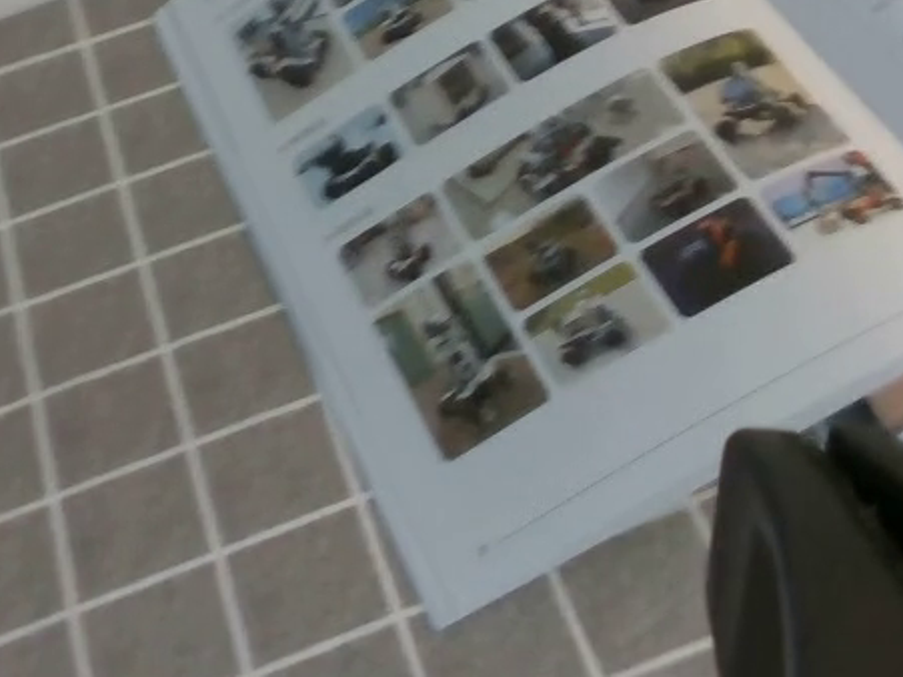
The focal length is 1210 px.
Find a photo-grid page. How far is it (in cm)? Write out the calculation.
Position in the image: (577, 217)
Edge pixels: (290, 311), (790, 31)
Apparent size = sqrt((790 - 290)**2 + (311 - 31)**2) = 573 px
Actual size ~ 21.2 cm
Depth = focal length * actual size / apparent size = 1210 * 21.2 / 573 = 44.8 cm
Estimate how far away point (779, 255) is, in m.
0.394
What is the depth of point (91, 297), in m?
0.464
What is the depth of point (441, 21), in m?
0.478
